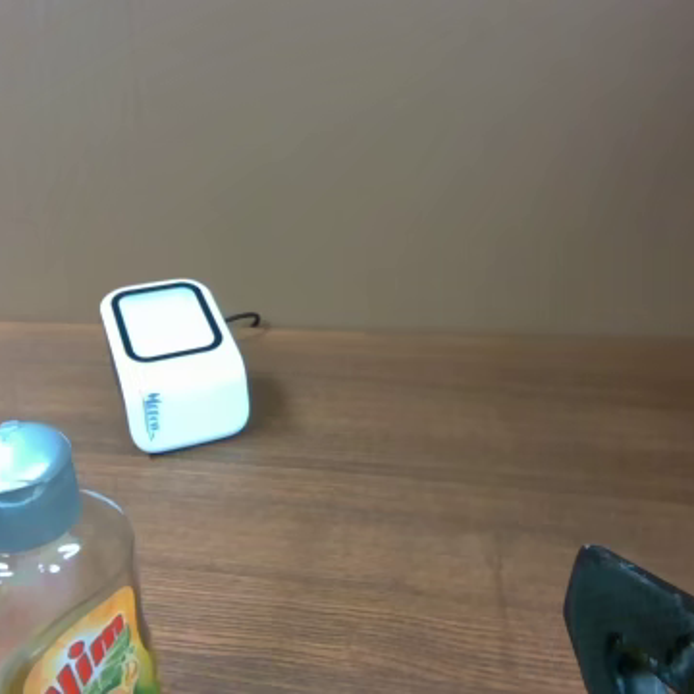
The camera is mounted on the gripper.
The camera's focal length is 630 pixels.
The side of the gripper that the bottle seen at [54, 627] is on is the left.
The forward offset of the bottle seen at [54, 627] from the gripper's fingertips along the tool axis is 58 mm.
